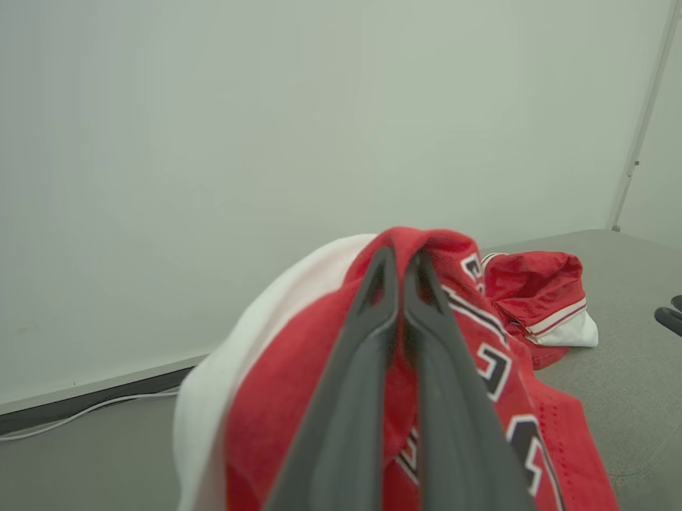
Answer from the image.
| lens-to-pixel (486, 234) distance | 47.8in. |
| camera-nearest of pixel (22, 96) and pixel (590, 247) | Pixel (22, 96). |
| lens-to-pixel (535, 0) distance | 36.1in. |
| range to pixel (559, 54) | 41.4in. |
